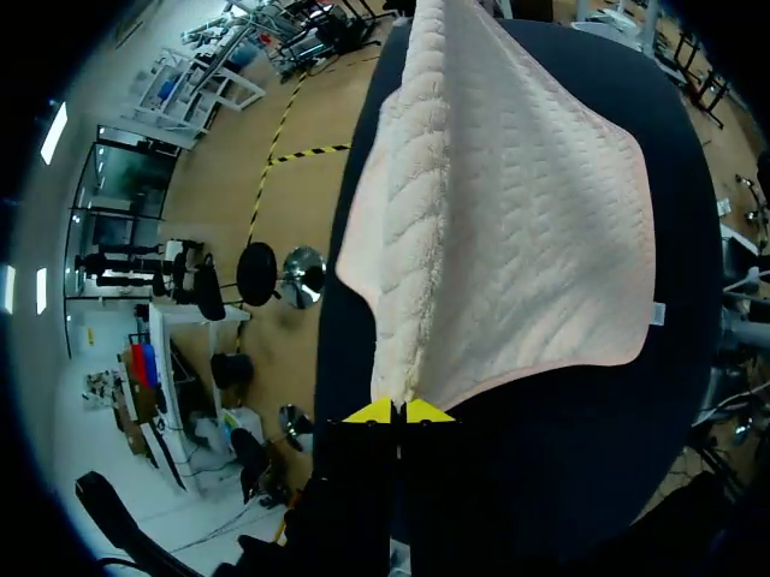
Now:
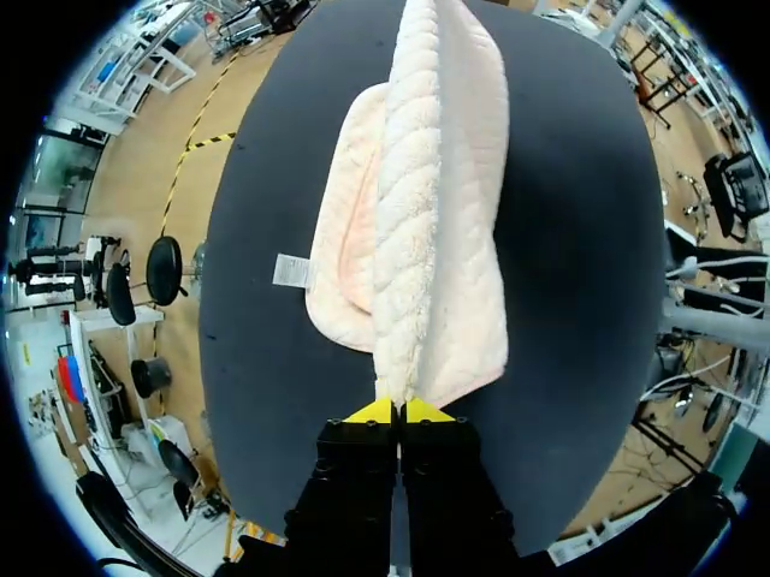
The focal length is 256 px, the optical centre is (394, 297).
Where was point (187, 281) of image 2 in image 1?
[279, 285]
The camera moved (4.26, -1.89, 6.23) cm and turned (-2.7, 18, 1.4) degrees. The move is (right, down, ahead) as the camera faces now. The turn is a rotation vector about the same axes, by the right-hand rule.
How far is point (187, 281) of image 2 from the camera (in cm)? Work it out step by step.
Same point in image 1: (279, 285)
Lens distortion: too large to triangulate
Estimated depth ≈ 107.2 cm
